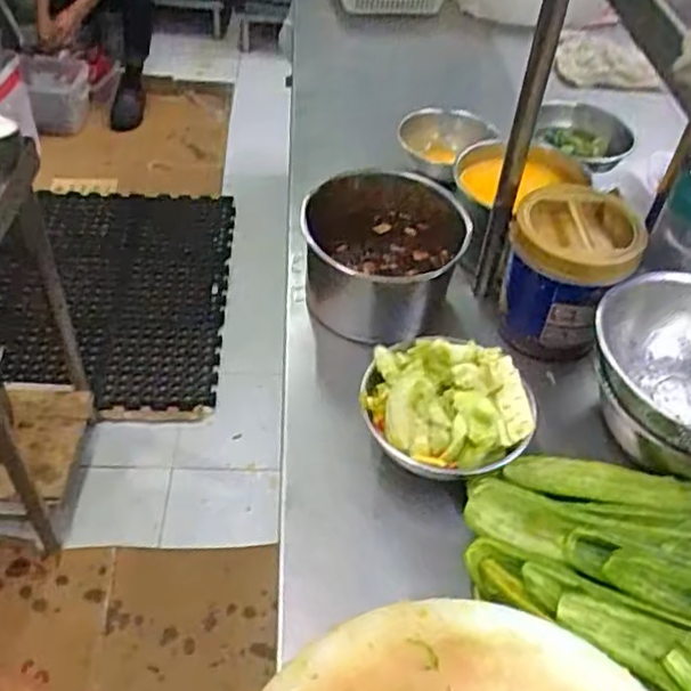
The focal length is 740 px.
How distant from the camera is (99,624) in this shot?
1553 millimetres

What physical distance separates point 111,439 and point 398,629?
1.405 m

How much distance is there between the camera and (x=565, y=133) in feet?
3.839

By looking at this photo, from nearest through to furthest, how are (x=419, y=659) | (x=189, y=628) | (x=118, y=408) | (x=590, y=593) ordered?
(x=419, y=659)
(x=590, y=593)
(x=189, y=628)
(x=118, y=408)

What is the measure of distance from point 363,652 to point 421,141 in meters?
0.767

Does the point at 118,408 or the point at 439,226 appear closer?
the point at 439,226

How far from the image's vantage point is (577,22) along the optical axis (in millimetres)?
1420

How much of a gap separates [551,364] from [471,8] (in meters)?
0.997

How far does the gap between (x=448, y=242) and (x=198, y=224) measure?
1609 mm

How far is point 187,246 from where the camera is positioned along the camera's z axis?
2351 mm

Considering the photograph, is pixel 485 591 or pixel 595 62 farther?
pixel 595 62

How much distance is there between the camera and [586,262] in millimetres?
797

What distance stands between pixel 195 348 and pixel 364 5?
1.071 m

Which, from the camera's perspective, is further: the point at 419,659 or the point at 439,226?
the point at 439,226

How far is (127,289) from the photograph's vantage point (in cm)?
220.2

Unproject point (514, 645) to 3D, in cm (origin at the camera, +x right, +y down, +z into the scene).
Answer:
(13.1, 23.3, 57.2)

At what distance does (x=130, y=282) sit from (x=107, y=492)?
2.346 feet

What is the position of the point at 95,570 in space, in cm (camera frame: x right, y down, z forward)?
(-54.5, 49.0, 160.8)

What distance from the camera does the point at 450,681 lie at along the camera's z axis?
554 millimetres

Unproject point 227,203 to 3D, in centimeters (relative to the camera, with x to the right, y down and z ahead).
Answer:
(-40.6, -48.8, 254.3)

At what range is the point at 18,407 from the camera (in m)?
1.739

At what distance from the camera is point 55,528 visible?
1.627 meters

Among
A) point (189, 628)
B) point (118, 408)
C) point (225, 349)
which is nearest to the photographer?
point (189, 628)
